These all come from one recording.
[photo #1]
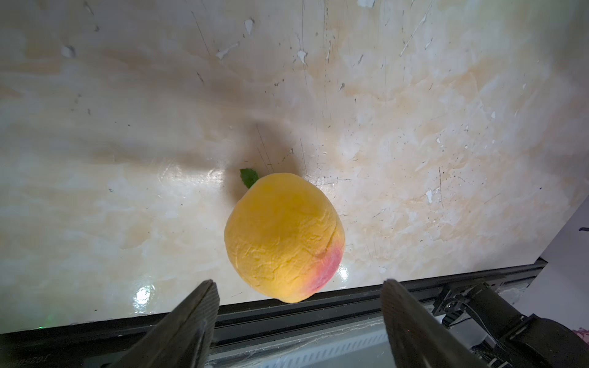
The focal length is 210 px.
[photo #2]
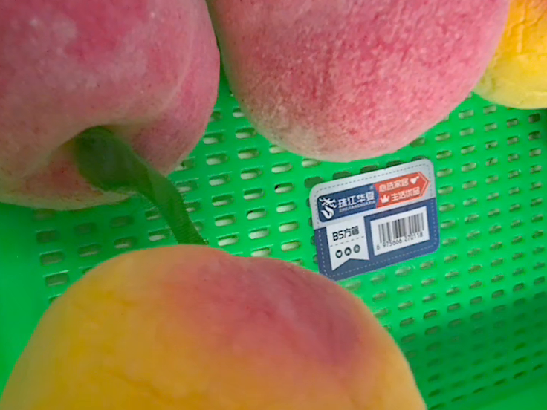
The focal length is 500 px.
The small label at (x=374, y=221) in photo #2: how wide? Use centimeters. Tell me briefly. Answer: Around 3.4 centimeters across.
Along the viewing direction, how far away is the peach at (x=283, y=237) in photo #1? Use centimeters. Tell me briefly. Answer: Depth: 10.6 centimeters.
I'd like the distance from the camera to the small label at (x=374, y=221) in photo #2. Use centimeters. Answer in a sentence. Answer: It's 18.2 centimeters away.
